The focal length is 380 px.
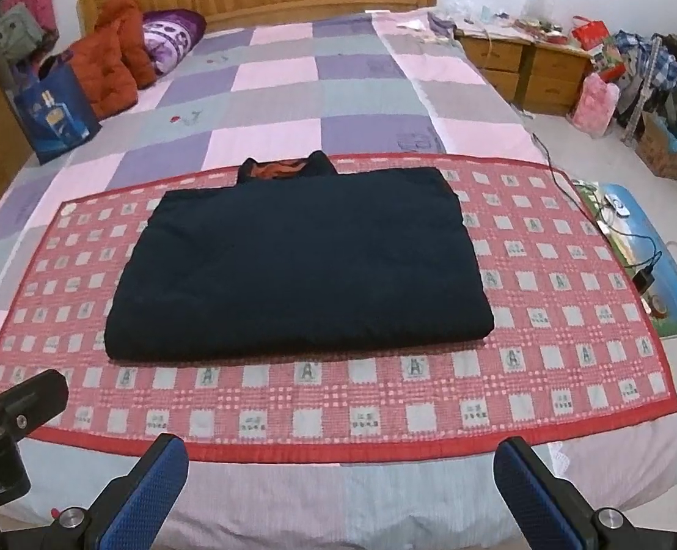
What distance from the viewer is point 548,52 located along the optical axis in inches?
66.36

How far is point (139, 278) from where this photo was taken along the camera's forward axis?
61.9 centimetres

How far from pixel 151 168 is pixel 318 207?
1.994 feet

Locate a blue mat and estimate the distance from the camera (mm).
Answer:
[662, 279], 795 mm

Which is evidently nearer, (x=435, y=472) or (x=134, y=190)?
(x=435, y=472)

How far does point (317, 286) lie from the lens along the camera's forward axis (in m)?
0.571

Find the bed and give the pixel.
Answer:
(294, 88)

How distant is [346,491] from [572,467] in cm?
34.1

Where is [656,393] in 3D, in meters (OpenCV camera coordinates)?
(0.588, 0.191, 0.480)

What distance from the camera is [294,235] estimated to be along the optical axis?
641 millimetres

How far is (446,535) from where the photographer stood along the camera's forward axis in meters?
0.392

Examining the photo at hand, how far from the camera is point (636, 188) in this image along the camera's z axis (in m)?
1.671

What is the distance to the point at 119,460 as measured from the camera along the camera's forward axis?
0.457 meters

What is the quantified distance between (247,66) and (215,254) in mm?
1183

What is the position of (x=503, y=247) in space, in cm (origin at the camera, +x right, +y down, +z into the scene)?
(32.5, -6.2, 69.6)

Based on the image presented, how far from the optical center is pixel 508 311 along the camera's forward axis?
59.8 centimetres

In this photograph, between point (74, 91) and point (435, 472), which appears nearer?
point (435, 472)

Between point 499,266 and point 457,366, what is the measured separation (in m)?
0.237

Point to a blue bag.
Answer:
[56, 113]

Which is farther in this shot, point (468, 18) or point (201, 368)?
point (468, 18)
